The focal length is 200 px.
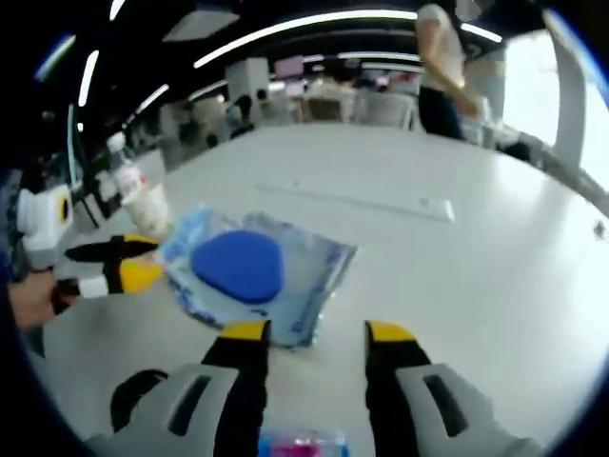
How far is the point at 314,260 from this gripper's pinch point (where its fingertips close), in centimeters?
5.7

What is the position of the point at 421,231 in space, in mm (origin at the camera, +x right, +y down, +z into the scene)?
(123, -1, 207)

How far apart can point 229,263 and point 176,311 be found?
7.4 centimetres

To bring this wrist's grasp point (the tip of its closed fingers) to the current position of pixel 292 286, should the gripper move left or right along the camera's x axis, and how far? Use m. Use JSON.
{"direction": "left", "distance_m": 0.027}

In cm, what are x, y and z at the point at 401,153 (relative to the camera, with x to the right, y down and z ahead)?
(20.8, -18.5, 42.0)

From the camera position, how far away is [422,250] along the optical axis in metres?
0.185

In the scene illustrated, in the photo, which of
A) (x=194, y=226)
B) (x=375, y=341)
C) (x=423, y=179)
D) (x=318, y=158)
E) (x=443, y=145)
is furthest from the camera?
(x=443, y=145)

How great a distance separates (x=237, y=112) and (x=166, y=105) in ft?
10.170

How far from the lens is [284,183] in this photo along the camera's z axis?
1.082 ft

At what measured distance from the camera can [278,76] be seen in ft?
8.387

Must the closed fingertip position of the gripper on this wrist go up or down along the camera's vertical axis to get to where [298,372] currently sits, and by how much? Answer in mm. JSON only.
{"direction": "down", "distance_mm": 38}

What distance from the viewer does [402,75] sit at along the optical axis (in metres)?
3.654

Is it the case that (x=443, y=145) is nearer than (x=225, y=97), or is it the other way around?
(x=443, y=145)

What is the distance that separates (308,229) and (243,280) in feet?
0.315

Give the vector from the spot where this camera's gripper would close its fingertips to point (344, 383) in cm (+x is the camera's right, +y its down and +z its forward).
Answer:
(0.9, 4.1, -2.5)

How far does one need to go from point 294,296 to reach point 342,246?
6.1cm

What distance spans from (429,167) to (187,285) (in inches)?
17.68

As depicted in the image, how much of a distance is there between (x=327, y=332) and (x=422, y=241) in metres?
0.138

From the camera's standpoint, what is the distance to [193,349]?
0.121m

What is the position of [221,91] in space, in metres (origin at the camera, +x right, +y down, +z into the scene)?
(-2.438, -3.753, 4.038)

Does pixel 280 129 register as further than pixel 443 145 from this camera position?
Yes

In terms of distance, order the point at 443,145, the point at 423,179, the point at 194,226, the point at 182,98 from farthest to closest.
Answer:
the point at 182,98 → the point at 443,145 → the point at 423,179 → the point at 194,226

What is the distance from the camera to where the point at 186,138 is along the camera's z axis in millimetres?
3902

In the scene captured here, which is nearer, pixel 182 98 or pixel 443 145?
pixel 443 145

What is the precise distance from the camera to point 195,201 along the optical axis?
0.323m

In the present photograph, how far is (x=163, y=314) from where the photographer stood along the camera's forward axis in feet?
0.478

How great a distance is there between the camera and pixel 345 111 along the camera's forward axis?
1753 millimetres
